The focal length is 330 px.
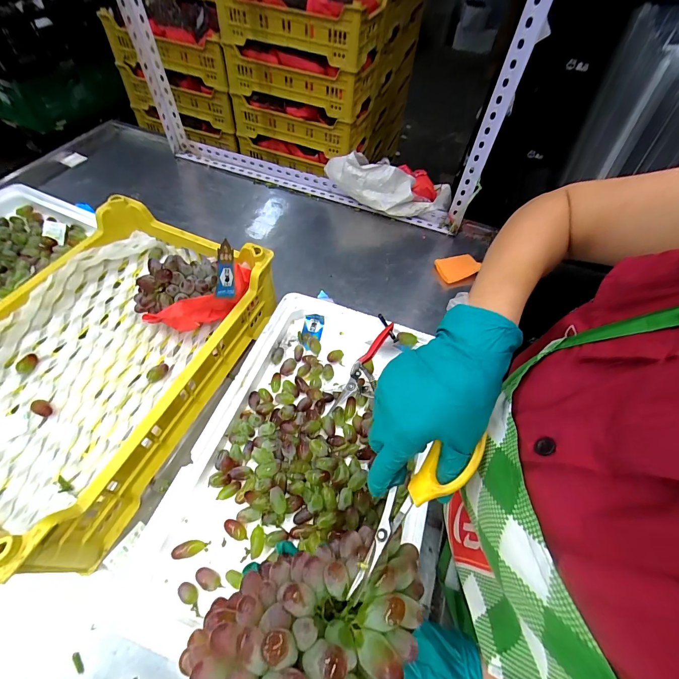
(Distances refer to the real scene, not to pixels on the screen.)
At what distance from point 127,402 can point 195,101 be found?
174.7 centimetres

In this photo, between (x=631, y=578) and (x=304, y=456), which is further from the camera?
(x=304, y=456)

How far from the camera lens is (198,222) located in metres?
0.798

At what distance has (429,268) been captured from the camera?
74.2 cm

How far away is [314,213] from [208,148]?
422 mm

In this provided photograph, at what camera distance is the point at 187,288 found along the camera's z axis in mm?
480

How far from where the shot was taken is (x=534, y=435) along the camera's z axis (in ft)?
0.673

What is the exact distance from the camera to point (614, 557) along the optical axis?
155 millimetres

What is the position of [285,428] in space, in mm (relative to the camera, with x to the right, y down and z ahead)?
(-76, 126, 470)

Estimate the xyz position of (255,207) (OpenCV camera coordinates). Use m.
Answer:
(-0.212, -0.332, 0.840)

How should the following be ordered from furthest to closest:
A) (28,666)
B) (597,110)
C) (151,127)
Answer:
(151,127), (597,110), (28,666)

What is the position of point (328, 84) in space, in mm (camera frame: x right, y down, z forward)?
(-43, -960, 1255)

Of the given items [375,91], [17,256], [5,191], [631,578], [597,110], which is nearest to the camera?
[631,578]

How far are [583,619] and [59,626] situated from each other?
1.691 ft

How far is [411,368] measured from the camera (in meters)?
0.238

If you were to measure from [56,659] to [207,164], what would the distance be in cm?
105.5

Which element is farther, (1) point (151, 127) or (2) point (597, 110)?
(1) point (151, 127)

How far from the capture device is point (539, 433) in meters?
0.203

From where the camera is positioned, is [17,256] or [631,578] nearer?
[631,578]

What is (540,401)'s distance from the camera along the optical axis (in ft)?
0.688

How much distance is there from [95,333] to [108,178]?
0.624 metres

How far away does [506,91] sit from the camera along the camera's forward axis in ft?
1.881

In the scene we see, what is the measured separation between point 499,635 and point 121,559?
0.416 metres
